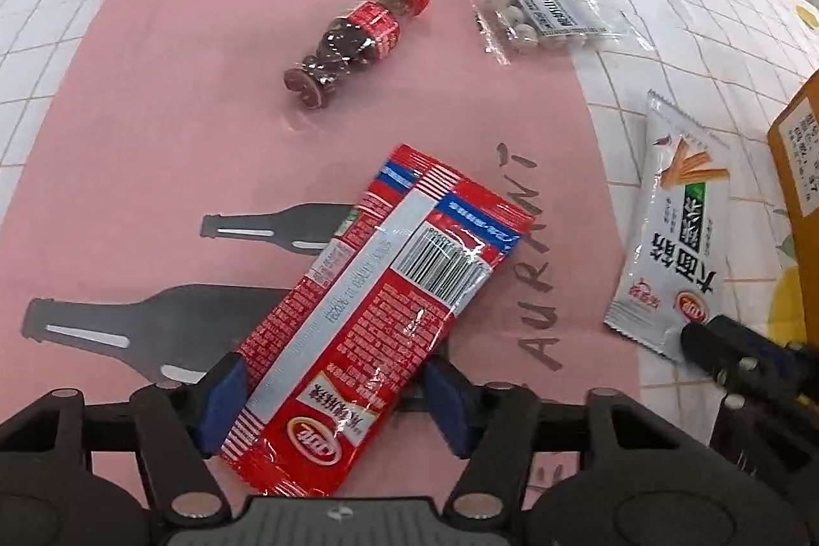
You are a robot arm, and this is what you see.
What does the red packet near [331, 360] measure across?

Probably around 49 mm.

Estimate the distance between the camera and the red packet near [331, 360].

I'd say 149 mm.

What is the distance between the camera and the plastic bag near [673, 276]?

I'd estimate 176 mm.

